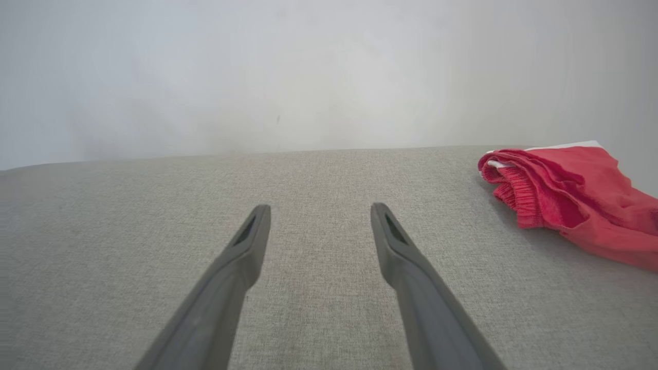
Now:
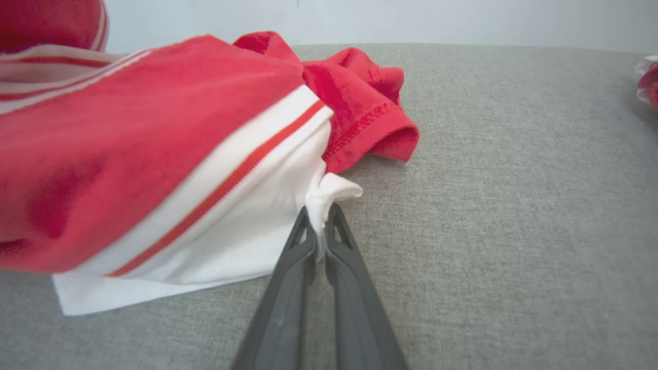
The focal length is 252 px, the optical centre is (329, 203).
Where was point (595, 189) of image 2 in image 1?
[441, 228]
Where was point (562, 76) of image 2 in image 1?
[439, 167]
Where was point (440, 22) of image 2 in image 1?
[379, 132]
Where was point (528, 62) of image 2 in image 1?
[421, 160]
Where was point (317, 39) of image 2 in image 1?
[295, 145]
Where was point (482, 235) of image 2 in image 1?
[373, 254]
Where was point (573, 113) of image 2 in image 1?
[440, 188]
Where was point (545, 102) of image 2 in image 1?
[424, 183]
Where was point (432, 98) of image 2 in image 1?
[357, 184]
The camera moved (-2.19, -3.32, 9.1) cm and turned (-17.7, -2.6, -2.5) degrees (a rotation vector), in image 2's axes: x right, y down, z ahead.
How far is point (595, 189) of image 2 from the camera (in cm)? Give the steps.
In image 1: (441, 228)
Lens distortion: too large to triangulate
Depth by eye ~ 11.5 cm
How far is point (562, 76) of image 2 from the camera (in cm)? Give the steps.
In image 1: (439, 167)
Lens distortion: too large to triangulate
Depth by eye ~ 17.8 cm
